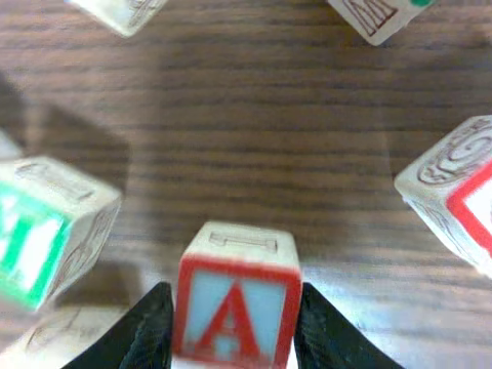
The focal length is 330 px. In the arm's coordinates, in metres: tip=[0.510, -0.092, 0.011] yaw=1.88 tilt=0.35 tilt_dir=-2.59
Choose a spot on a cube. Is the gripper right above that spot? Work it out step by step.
Cube: pixel (37, 213)
Where the gripper would land: (226, 302)
Gap right in the picture ≈ -0.046 m
Gap up in the picture ≈ 0.027 m
Picture right, in the arm's axes = (cos(yaw), sin(yaw)) = (cos(1.88), sin(1.88)) = (-0.304, 0.953)
Picture up, in the arm's axes = (-sin(yaw), cos(yaw)) = (-0.953, -0.304)
Move = gap right × picture right + gap up × picture up = -0.046 × (-0.304, 0.953) + 0.027 × (-0.953, -0.304) = (-0.012, -0.052) m
Target = tip + move = (0.510, -0.092) + (-0.012, -0.052) = (0.498, -0.144) m
Length of the move = √((-0.012)² + (-0.052)²) = 0.053 m
Lined up (within 0.02 m)? 0.053 ≥ 0.02, so no
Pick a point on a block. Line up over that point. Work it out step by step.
Block: pixel (240, 267)
Where the gripper would land: (226, 302)
Gap right in the picture ≈ 0.004 m
Gap up in the picture ≈ 0.016 m
Picture right, in the arm's axes = (cos(yaw), sin(yaw)) = (cos(1.88), sin(1.88)) = (-0.304, 0.953)
Picture up, in the arm's axes = (-sin(yaw), cos(yaw)) = (-0.953, -0.304)
Move = gap right × picture right + gap up × picture up = 0.004 × (-0.304, 0.953) + 0.016 × (-0.953, -0.304) = (-0.016, -0.001) m
Target = tip + move = (0.510, -0.092) + (-0.016, -0.001) = (0.494, -0.093) m
Length of the move = √((-0.016)² + (-0.001)²) = 0.016 m
Lined up to begin with (within 0.02 m)? 0.016 < 0.02, so yes
